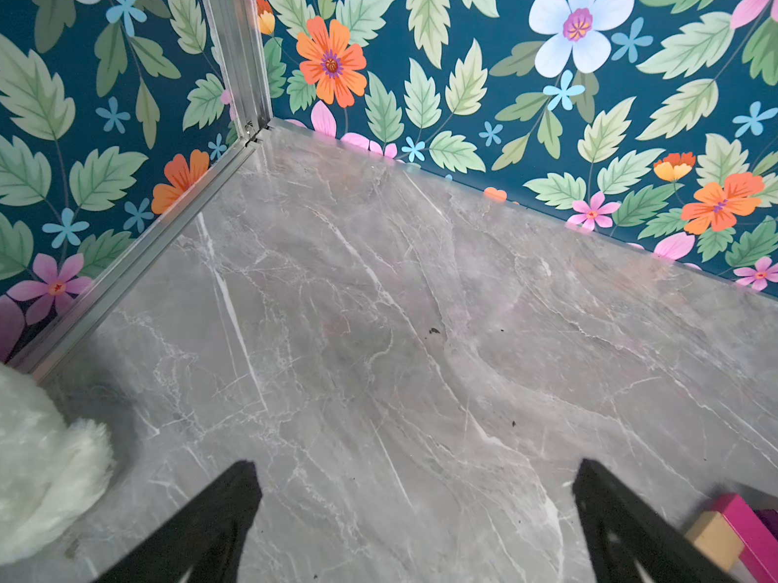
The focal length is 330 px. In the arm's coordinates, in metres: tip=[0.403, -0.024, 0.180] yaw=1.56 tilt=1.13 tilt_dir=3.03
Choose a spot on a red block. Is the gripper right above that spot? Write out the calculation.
Red block: pixel (763, 557)
Going straight down, the gripper lands at: (372, 524)
Gap right in the image ~ 0.300 m
Gap up in the image ~ -0.017 m
Image right, in the arm's axes = (cos(yaw), sin(yaw)) = (cos(1.56), sin(1.56)) = (0.011, 1.000)
Image up, in the arm's axes = (-sin(yaw), cos(yaw)) = (-1.000, 0.011)
Move = gap right * image right + gap up * image up = 0.300 * (0.011, 1.000) + (-0.017) * (-1.000, 0.011) = (0.020, 0.300) m
New position = tip + move = (0.403, -0.024) + (0.020, 0.300) = (0.423, 0.276) m
Distance to move = sqrt(0.020**2 + 0.300**2) = 0.301 m
Lined up (within 0.02 m)? 0.301 >= 0.02, so no
